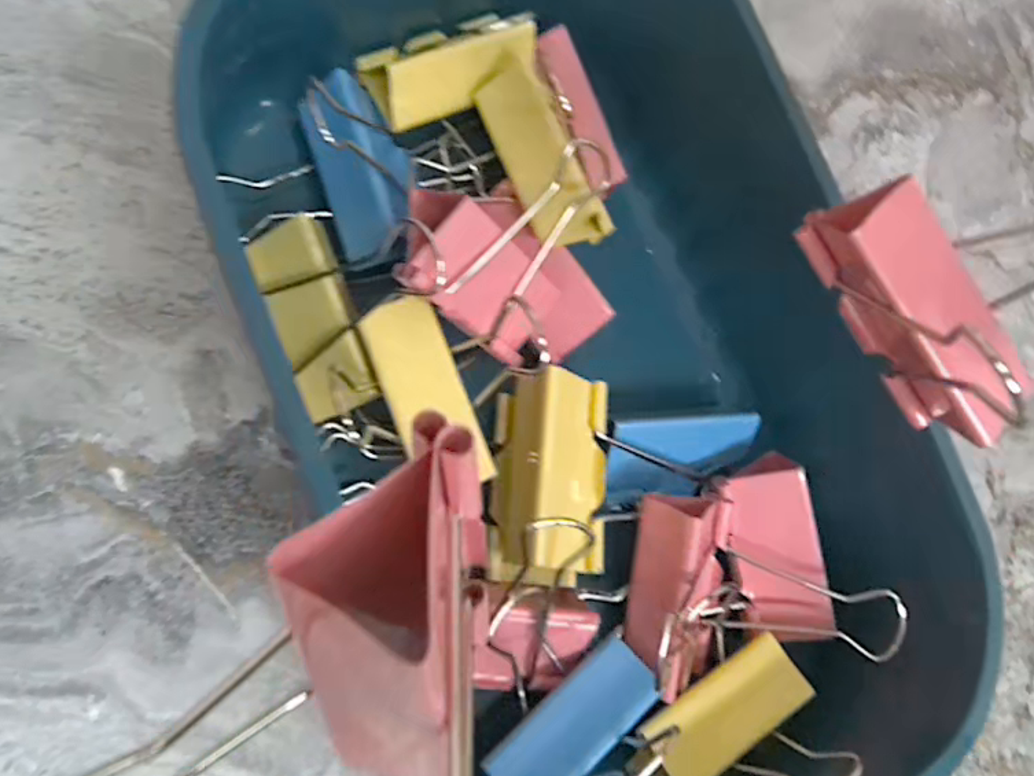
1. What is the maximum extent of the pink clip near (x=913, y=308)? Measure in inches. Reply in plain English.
Best guess, 2.3 inches.
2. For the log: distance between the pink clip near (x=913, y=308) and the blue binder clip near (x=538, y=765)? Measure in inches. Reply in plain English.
Somewhere around 5.5 inches.
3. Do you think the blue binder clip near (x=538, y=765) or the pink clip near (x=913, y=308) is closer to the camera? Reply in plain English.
The pink clip is closer.
